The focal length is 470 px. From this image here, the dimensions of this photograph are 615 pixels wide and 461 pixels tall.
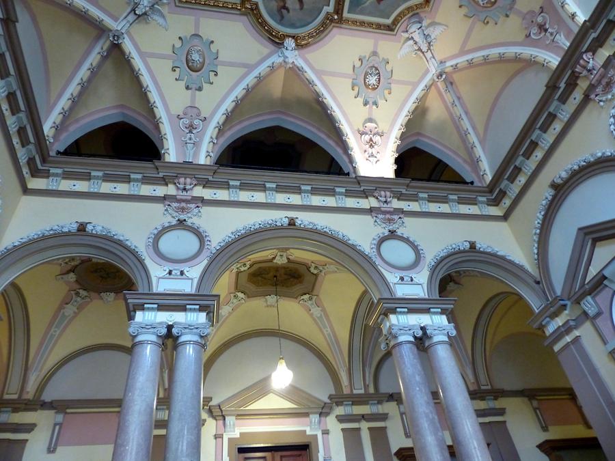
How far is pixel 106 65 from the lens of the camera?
7934mm

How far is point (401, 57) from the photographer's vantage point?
28.7ft

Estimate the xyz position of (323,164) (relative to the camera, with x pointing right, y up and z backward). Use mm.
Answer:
(381, 1557, -11242)

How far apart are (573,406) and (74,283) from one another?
389 inches

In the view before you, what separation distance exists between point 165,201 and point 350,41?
4481 mm

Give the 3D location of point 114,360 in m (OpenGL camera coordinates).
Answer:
(-3.63, -2.44, -8.91)

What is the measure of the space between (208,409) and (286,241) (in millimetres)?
3839

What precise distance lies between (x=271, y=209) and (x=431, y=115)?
4.04 meters

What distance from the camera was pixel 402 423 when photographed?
9117 mm

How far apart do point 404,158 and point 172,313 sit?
7244 mm

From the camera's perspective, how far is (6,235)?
6.10 meters

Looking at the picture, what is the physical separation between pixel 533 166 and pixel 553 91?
1.21m

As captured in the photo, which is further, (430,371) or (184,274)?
(430,371)

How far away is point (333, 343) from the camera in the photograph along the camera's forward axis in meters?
9.82

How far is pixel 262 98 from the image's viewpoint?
8.77 m

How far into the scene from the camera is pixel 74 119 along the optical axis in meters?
7.90

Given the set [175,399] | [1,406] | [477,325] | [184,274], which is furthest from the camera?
[477,325]

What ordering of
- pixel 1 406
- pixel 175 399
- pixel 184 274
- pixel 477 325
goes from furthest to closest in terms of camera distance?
pixel 477 325, pixel 1 406, pixel 184 274, pixel 175 399

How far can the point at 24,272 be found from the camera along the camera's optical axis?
19.9 feet

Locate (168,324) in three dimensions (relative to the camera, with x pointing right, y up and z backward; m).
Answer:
(-1.68, -1.14, -5.73)

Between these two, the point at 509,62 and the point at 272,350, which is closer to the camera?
the point at 509,62

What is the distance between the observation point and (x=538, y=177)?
7.57 m

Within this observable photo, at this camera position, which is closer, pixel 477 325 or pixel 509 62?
pixel 509 62
